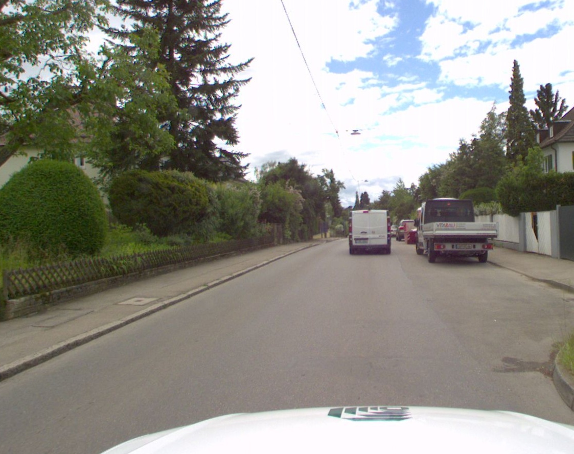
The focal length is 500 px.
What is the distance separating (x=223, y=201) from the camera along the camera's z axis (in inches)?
915

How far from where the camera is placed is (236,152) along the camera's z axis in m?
31.3

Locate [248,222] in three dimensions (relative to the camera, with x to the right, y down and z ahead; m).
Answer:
(-1.71, -0.24, 24.81)

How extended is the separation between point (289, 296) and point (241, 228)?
13922 millimetres

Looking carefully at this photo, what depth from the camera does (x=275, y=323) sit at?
7.18 metres

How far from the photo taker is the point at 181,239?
56.4 ft

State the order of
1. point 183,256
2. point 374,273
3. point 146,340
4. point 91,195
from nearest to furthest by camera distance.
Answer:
point 146,340, point 91,195, point 374,273, point 183,256

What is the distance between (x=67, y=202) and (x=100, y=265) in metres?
1.59

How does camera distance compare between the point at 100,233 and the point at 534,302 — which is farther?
the point at 100,233

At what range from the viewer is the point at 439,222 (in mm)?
15347

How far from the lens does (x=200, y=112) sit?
1145 inches

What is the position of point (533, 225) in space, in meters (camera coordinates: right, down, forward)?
(9.33, -0.04, 17.47)

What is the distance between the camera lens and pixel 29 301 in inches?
363

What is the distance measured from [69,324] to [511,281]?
8.87 meters

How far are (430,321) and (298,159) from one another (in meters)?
39.5

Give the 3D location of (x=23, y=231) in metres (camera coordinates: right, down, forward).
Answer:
(-5.37, 0.08, 11.36)

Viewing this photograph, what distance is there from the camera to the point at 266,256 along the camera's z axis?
2088 cm

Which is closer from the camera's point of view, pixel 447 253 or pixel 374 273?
pixel 374 273

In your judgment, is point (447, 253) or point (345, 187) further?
point (345, 187)

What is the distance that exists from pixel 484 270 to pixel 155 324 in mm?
9354

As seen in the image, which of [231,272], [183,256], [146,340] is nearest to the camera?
[146,340]

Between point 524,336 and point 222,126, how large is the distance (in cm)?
2364

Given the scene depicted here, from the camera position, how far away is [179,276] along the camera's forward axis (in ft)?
45.0
